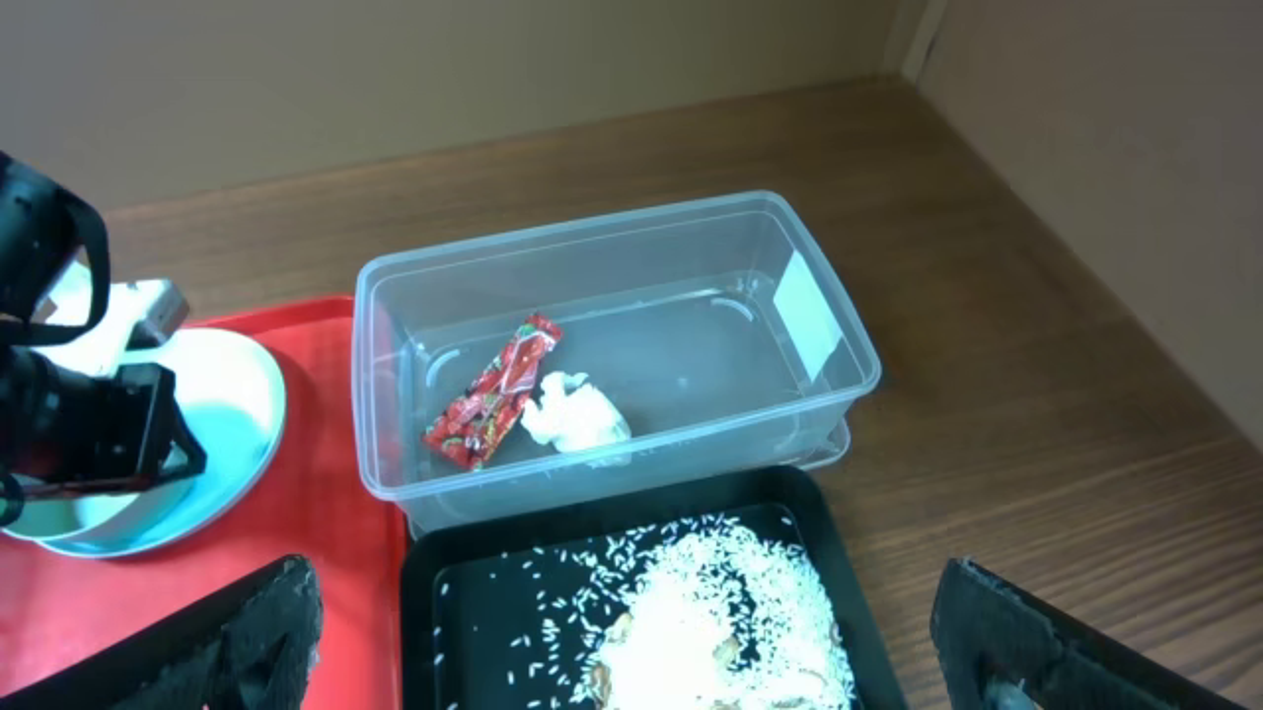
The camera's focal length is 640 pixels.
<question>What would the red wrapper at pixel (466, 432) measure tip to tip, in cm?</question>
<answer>~13.0 cm</answer>
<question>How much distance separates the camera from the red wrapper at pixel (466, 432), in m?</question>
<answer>~0.457 m</answer>
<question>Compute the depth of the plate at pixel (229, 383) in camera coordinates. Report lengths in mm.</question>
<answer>~497 mm</answer>
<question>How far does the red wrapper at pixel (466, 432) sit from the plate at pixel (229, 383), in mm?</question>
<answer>~203 mm</answer>
